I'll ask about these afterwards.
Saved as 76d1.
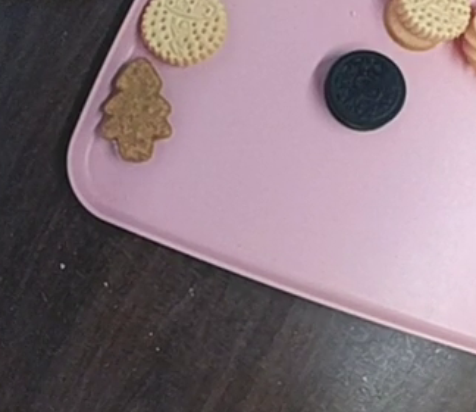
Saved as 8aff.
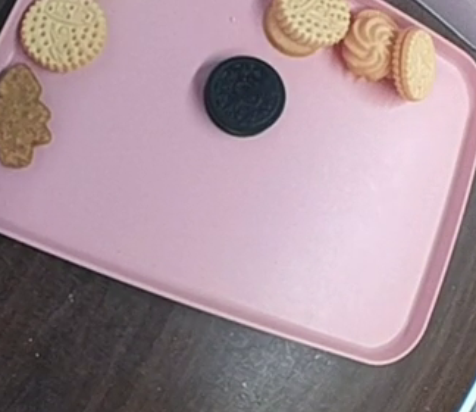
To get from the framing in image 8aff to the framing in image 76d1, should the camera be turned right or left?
left
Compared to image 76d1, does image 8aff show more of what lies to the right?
yes
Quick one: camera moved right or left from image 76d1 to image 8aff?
right
